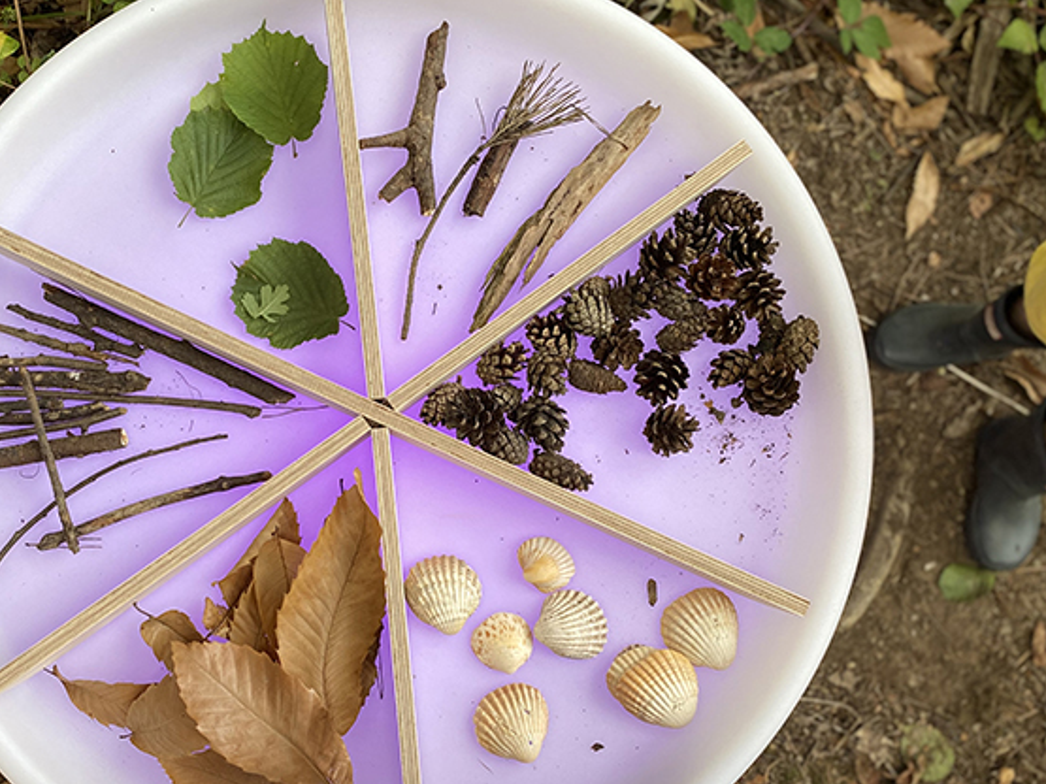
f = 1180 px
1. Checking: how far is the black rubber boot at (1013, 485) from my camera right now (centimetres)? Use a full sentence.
The distance from the camera to the black rubber boot at (1013, 485) is 115.1cm.
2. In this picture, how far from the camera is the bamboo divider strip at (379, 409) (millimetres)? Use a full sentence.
Seen from the camera, the bamboo divider strip at (379, 409) lies at a depth of 762mm.
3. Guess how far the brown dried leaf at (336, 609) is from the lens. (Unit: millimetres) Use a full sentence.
The distance from the camera to the brown dried leaf at (336, 609) is 739mm.
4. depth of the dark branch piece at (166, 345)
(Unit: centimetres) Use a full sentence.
In camera coordinates, the dark branch piece at (166, 345) has a depth of 79.4cm.
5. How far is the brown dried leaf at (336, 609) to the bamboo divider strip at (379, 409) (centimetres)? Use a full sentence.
The direct distance between the brown dried leaf at (336, 609) and the bamboo divider strip at (379, 409) works out to 13.0cm.
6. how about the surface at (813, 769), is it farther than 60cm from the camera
yes
